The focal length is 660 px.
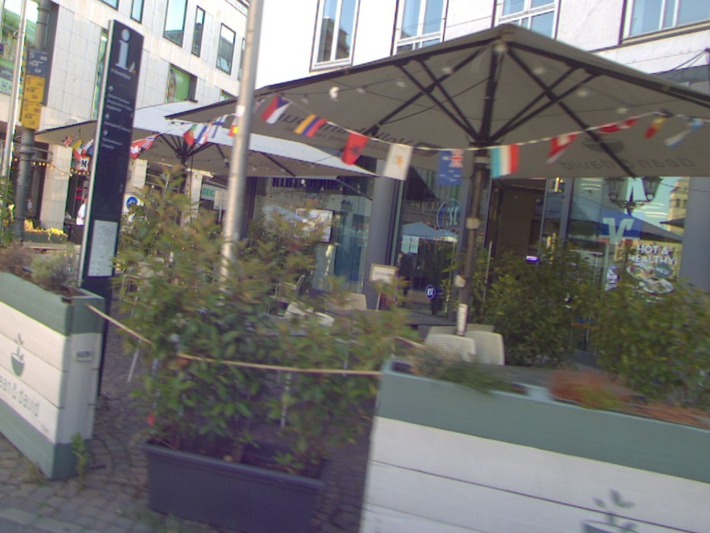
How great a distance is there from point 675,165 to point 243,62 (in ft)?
14.8

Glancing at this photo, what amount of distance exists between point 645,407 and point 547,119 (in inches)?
110

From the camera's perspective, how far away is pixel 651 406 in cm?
574

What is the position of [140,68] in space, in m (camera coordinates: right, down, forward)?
(-1.68, -1.49, 4.88)

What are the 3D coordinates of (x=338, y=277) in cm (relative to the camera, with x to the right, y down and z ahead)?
(-10, 5, 352)

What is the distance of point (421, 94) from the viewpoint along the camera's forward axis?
21.8ft

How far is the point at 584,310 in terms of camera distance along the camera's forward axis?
690 centimetres

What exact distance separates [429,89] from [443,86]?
704 millimetres

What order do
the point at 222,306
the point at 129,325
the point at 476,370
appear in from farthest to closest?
the point at 129,325, the point at 476,370, the point at 222,306

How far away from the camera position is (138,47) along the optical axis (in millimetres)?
4868

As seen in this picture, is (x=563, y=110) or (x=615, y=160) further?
(x=615, y=160)

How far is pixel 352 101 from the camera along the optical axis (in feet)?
21.8

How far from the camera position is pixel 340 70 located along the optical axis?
4.49 metres

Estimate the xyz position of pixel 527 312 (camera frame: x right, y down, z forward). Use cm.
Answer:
(165, 42, 681)

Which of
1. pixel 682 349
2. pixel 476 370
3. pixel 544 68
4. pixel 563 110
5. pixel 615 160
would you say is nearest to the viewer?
pixel 544 68

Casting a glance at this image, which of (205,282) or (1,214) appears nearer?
(205,282)

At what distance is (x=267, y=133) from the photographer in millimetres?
7059

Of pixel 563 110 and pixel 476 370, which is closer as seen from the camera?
pixel 476 370

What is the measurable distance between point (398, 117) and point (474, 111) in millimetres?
799

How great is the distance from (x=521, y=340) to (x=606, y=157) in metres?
2.01

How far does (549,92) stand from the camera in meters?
5.49

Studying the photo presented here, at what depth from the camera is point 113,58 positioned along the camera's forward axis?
4.60m

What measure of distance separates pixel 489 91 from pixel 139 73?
9.88 feet
